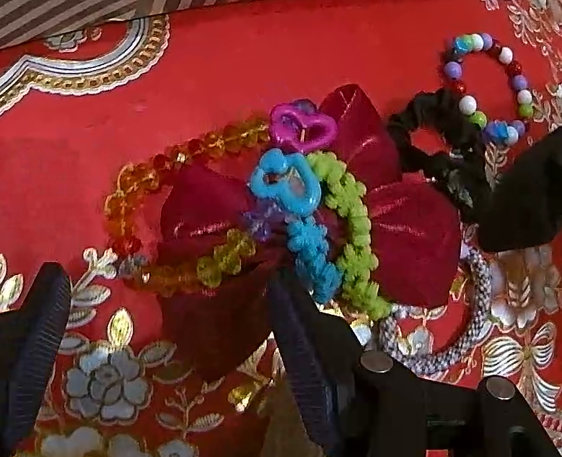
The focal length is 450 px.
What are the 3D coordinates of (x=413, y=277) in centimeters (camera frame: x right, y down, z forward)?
(4.7, 1.8, 15.3)

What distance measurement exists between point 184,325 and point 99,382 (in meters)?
0.034

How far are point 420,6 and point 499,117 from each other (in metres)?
0.072

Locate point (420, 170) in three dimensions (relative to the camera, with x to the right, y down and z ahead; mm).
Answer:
(53, -20, 161)

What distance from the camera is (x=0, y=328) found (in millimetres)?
80

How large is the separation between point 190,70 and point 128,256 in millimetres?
72

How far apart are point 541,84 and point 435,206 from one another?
6.63 inches

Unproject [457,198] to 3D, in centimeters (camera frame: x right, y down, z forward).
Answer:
(6.5, -0.9, 15.5)

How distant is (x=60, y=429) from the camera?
0.399 feet

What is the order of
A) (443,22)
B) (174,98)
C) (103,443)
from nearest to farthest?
(103,443) < (174,98) < (443,22)

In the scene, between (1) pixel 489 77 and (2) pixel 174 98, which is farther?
(1) pixel 489 77

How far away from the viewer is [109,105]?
0.141 m

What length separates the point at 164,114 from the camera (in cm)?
14.8

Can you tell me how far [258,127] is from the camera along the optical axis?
0.506 ft

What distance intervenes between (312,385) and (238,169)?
8.6cm

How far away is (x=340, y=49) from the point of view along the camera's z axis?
0.183 m

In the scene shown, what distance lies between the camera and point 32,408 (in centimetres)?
7.6

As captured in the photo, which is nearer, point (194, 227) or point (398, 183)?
point (194, 227)

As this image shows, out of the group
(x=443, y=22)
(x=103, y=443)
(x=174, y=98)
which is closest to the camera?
(x=103, y=443)

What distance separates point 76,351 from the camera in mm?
127

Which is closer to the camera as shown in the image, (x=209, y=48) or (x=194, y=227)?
(x=194, y=227)

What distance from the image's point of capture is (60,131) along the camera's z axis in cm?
13.3

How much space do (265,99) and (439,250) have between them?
87mm
